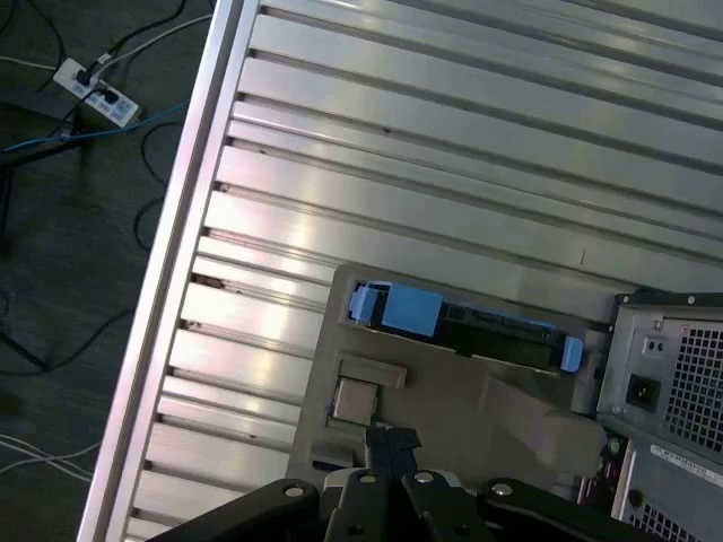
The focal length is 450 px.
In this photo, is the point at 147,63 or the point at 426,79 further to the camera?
the point at 147,63

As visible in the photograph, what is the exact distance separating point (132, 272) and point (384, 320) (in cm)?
116.4

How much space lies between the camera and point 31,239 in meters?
1.193

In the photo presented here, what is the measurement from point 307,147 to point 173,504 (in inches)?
12.58

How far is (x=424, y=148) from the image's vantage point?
0.387 m

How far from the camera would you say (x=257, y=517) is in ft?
0.315

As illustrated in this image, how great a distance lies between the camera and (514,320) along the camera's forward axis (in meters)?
0.227

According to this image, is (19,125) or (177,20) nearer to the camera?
(19,125)

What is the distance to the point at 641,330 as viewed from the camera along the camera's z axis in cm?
36.3

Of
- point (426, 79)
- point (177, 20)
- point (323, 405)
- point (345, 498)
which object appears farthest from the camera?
point (177, 20)

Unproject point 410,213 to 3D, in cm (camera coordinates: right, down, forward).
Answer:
(4.4, -5.3, 38.4)

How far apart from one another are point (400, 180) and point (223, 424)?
255 millimetres

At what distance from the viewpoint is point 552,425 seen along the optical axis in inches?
9.29

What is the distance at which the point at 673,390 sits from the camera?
1.036 ft

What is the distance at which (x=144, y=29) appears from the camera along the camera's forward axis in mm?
1235

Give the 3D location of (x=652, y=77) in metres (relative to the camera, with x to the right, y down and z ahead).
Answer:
(0.262, -0.178, 0.395)

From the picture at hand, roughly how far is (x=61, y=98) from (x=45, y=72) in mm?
135

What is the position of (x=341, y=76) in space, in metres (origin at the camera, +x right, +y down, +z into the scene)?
(-0.015, -0.175, 0.392)

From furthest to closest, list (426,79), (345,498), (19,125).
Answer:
(19,125) → (426,79) → (345,498)

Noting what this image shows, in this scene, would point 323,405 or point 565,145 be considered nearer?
point 323,405

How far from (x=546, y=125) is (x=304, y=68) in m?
0.219

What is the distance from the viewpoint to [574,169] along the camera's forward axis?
389 millimetres

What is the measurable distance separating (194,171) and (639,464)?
408mm
